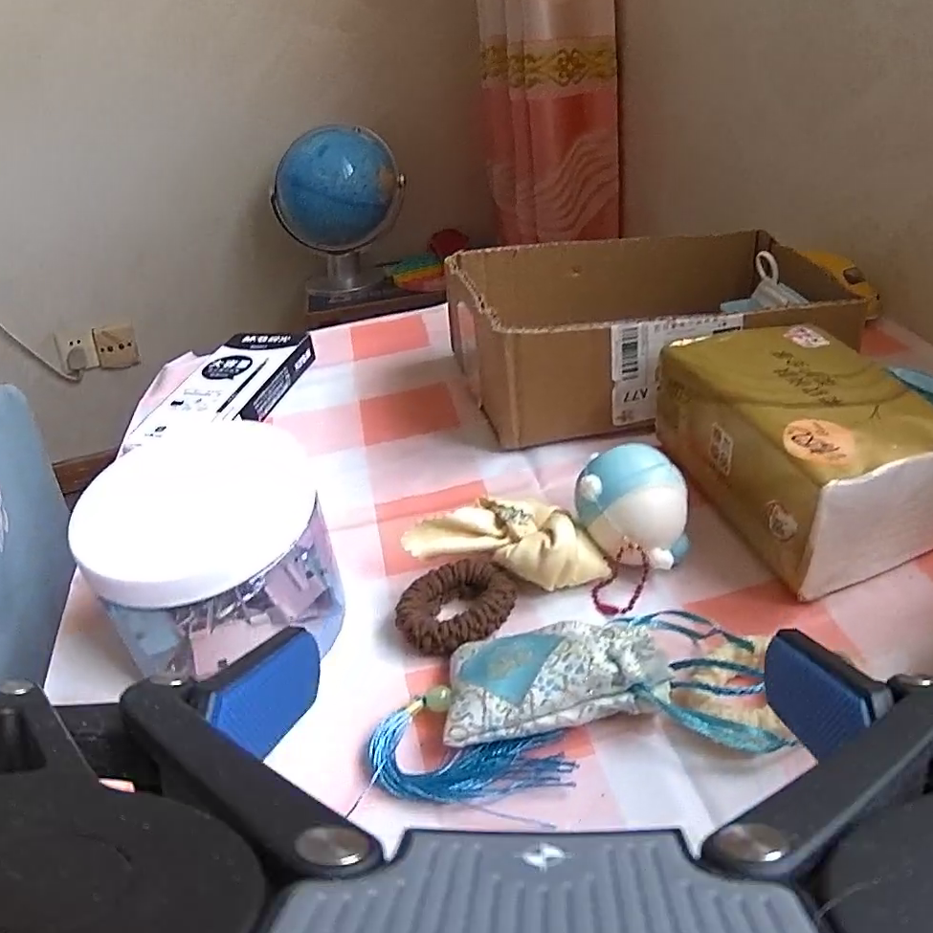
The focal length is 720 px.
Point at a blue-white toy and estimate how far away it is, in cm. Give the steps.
Location: (633, 495)
Endpoints: (632, 442), (632, 563)
Size in the image = 563 − 442 = 121 px
Physical size ≈ 4.9 cm
Distance = focal length × physical size ÷ size in the image = 720 × 4.9 ÷ 121 = 29.2 cm
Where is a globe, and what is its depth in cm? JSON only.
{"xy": [340, 184], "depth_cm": 102.2}
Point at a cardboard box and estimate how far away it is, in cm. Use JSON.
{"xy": [558, 331], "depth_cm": 33.9}
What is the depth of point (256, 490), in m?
0.24
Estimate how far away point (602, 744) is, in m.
0.22
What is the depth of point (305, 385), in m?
0.46
